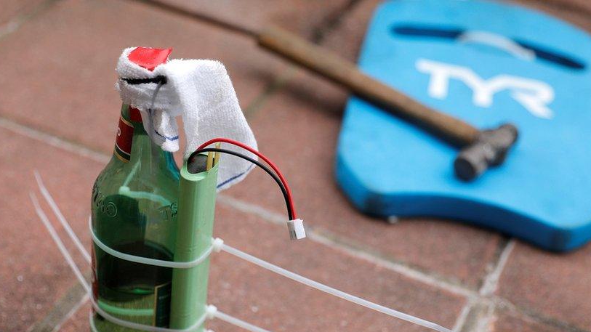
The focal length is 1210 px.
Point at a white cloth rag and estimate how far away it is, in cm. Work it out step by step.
Pixel: (193, 105)
Opposite edges: (120, 57), (256, 158)
Span in pixels = sqrt((256 - 120)^2 + (158 - 57)^2) = 169 px
True span: about 11.5 cm
Depth = focal length * true span / span in pixels = 1210 * 11.5 / 169 = 82.3 cm
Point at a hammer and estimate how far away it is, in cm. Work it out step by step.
Pixel: (398, 102)
Opposite edges: (261, 33), (503, 159)
Span in pixels = sqrt((503 - 261)^2 + (159 - 33)^2) = 273 px
True span: about 29.2 cm
Depth = focal length * true span / span in pixels = 1210 * 29.2 / 273 = 129.4 cm
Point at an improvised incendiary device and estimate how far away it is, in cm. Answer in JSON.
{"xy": [174, 227], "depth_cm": 90.3}
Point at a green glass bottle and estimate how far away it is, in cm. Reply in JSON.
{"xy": [134, 233], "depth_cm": 91.3}
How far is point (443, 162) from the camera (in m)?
1.24
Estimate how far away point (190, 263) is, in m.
0.89
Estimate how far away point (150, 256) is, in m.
0.92
